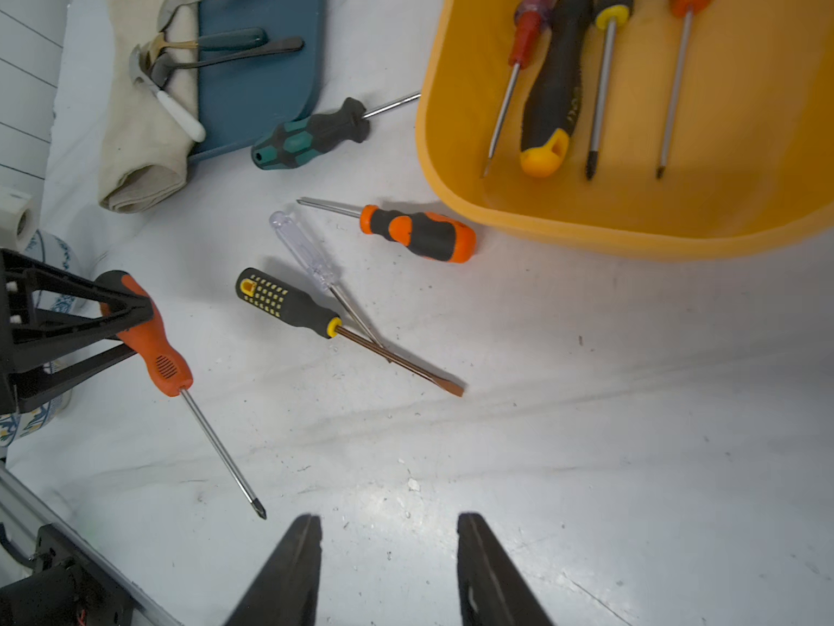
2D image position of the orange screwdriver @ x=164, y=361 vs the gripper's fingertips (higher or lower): higher
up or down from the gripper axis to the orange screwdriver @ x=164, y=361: down
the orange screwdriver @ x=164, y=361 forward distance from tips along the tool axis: 14.2 centimeters
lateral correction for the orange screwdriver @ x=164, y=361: left
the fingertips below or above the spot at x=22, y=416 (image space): below
